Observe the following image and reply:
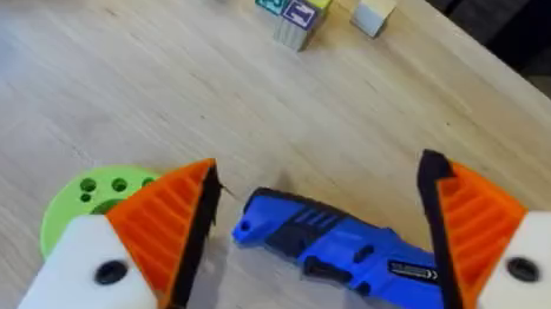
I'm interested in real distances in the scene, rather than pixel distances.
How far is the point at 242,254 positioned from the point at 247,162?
0.240 ft

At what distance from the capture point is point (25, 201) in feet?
0.98

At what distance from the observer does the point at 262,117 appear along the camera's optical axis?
36.4 cm

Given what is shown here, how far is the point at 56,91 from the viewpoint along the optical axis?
0.34 meters

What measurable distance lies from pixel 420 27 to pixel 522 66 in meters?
1.09

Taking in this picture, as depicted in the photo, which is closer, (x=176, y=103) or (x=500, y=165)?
(x=176, y=103)

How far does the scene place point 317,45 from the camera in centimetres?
41.2

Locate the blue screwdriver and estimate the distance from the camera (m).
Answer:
(336,250), 0.288 m

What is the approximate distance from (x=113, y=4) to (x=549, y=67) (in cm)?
186.7

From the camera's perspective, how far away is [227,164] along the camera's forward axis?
1.112 ft

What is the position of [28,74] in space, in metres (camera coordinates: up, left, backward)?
(0.059, 0.183, -0.337)

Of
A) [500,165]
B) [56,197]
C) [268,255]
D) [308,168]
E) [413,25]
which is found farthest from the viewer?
[413,25]

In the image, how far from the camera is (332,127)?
1.229ft

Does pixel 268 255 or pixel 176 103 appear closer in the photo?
pixel 268 255

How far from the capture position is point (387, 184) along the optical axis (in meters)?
0.36

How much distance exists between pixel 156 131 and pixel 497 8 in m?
2.00

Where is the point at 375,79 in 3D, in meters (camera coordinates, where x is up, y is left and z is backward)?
(0.072, -0.096, -0.410)

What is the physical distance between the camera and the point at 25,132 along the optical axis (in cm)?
31.7
